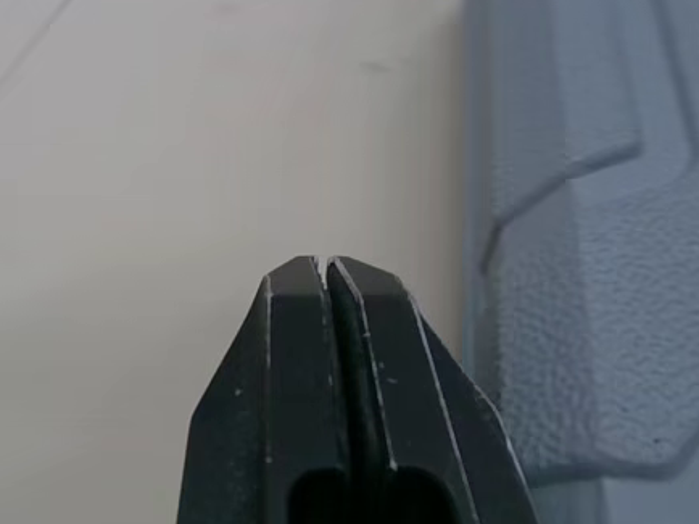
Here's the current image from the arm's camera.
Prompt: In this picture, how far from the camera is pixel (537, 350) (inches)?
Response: About 3.2in.

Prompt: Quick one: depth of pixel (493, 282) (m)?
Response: About 0.090m.

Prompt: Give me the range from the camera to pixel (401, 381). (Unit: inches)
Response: About 2.6in.

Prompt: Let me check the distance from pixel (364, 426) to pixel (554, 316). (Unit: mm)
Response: About 32mm.

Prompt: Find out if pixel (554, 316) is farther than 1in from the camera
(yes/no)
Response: Yes.

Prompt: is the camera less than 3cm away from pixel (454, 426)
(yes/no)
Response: No.

